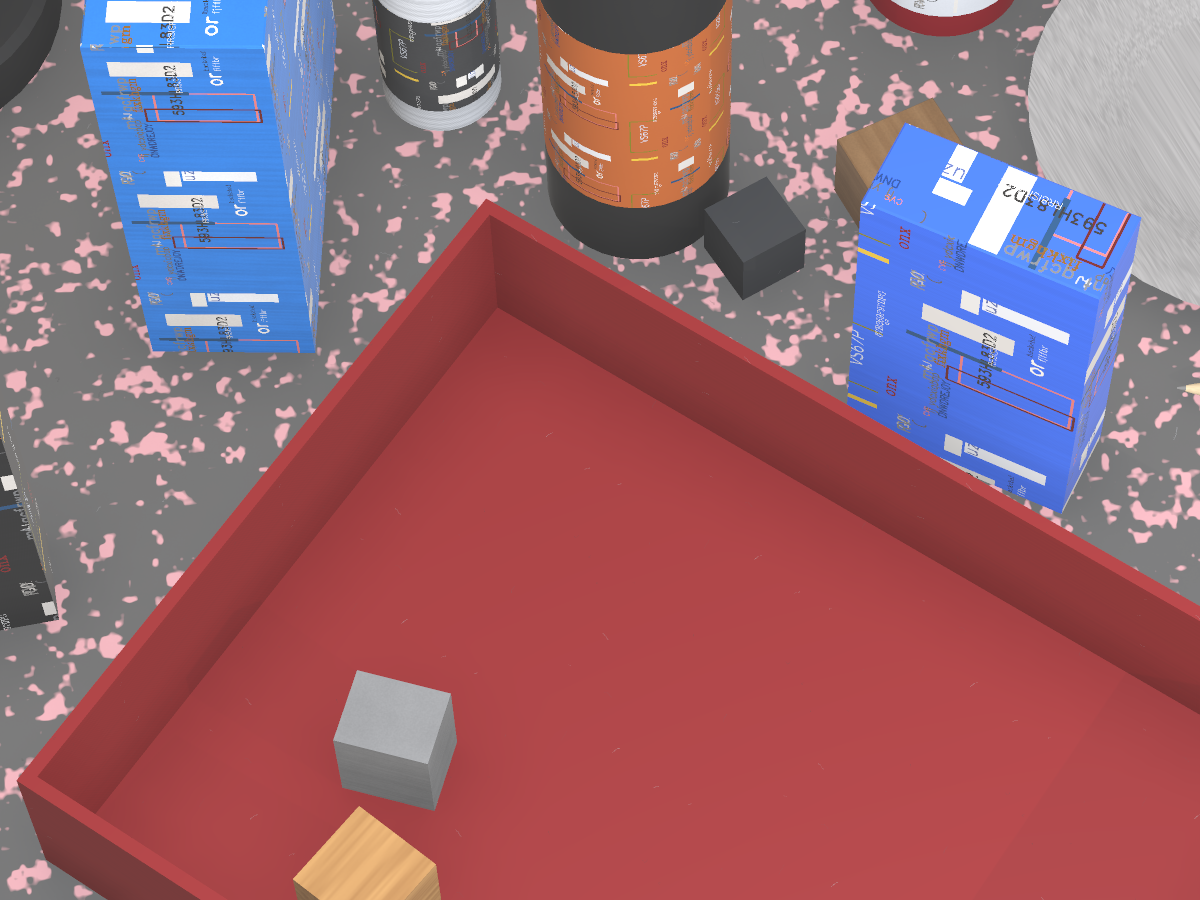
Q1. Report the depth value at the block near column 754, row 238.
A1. It's about 1.61 meters away.

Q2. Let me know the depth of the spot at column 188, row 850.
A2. I'd estimate 1.52 meters.

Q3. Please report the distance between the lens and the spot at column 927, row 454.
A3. Somewhere near 1.51 meters.

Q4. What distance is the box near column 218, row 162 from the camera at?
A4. Its depth is about 1.50 meters.

